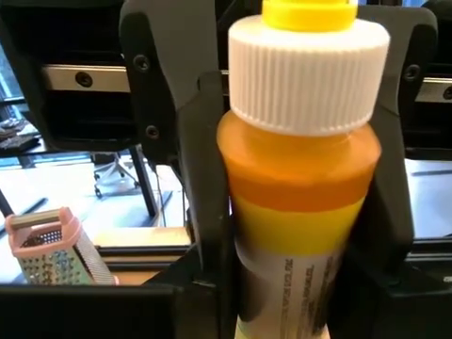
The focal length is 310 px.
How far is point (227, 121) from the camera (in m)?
0.063
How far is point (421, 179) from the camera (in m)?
2.624
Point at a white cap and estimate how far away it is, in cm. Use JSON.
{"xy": [304, 76], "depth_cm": 4.5}
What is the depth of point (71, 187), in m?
3.149
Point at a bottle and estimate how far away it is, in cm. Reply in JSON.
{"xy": [298, 142], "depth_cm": 5.1}
